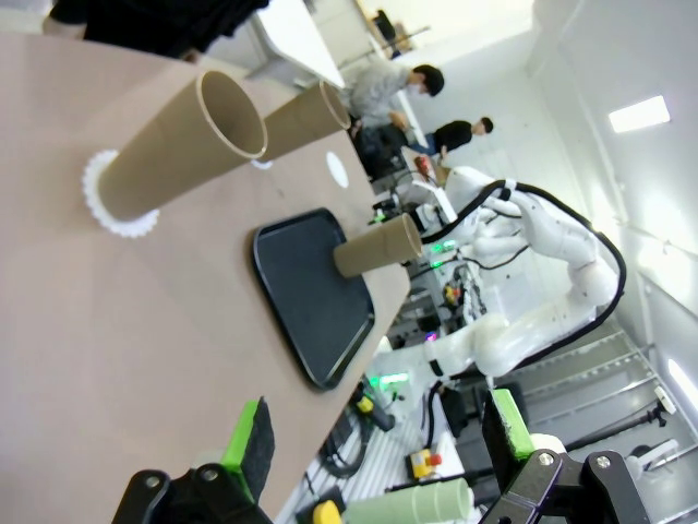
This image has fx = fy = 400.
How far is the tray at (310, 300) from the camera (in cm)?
66.9
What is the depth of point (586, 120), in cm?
352.3
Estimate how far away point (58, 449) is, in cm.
21.5
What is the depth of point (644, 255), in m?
3.116
